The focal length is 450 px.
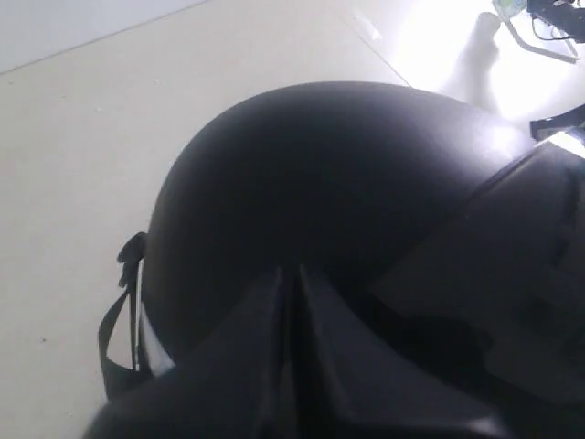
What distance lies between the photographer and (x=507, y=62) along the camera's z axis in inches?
41.67

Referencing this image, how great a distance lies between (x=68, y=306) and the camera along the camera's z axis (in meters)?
0.436

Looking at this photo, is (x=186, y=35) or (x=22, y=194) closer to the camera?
(x=22, y=194)

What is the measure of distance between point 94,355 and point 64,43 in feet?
1.237

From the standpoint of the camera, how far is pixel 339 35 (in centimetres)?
83.8

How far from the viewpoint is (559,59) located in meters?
1.187

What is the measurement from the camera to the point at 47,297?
0.433m

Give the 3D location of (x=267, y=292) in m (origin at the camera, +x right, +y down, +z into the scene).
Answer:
(-0.005, 0.020, 0.097)

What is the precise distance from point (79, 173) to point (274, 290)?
0.471 m

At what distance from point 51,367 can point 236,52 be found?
0.498 meters

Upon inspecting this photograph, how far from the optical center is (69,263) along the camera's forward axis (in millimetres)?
455

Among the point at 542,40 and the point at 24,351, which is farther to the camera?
the point at 542,40

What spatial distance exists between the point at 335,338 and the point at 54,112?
546 millimetres

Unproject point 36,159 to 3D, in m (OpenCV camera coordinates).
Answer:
(-0.277, -0.042, 0.493)

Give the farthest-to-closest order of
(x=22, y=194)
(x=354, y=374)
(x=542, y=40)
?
1. (x=542, y=40)
2. (x=22, y=194)
3. (x=354, y=374)

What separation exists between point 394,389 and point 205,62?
26.01 inches

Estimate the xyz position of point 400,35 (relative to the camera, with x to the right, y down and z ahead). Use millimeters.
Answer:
(225, -334, 927)

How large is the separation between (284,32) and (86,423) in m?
0.636

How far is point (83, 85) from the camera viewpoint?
56.3 cm

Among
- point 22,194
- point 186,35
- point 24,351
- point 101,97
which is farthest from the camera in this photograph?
point 186,35

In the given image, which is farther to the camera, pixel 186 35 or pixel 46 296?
pixel 186 35

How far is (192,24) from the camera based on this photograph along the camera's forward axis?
2.276 feet

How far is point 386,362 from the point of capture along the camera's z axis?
0.071 meters
